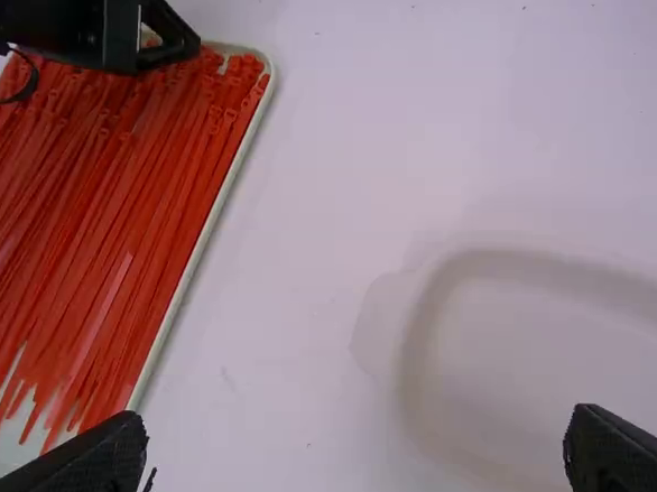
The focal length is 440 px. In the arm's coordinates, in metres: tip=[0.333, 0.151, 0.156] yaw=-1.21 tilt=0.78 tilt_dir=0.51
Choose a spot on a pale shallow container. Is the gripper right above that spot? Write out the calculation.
Pale shallow container: pixel (533, 358)
Spot straight below the gripper: (404, 422)
Offset right in the picture ~ 0.082 m
Offset up in the picture ~ 0.038 m
Picture right, in the arm's axes = (cos(yaw), sin(yaw)) = (cos(-1.21), sin(-1.21)) = (0.353, -0.936)
Picture up, in the arm's axes = (-sin(yaw), cos(yaw)) = (0.936, 0.353)
Move = offset right * picture right + offset up * picture up = 0.082 * (0.353, -0.936) + 0.038 * (0.936, 0.353) = (0.065, -0.063) m
Target = tip + move = (0.333, 0.151) + (0.065, -0.063) = (0.398, 0.088) m
Length of the move = sqrt(0.065**2 + (-0.063)**2) = 0.091 m
Lined up (within 0.02 m)? 0.091 >= 0.02, so no
